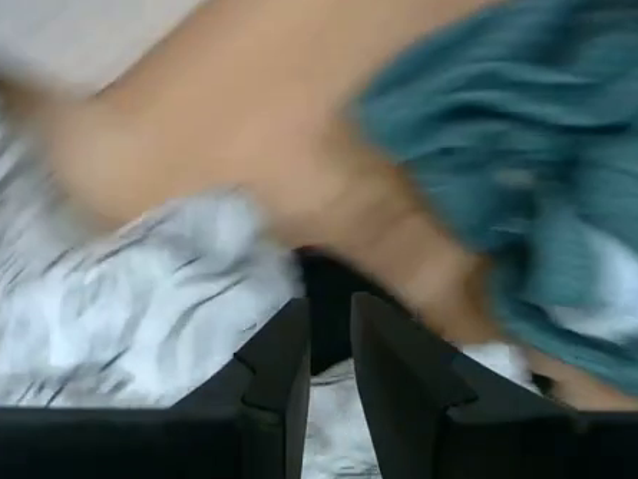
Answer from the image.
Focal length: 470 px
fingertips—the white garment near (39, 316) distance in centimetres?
13.7 centimetres

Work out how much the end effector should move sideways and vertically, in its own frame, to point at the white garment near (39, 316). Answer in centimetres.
left: 11.1 centimetres, down: 4.0 centimetres

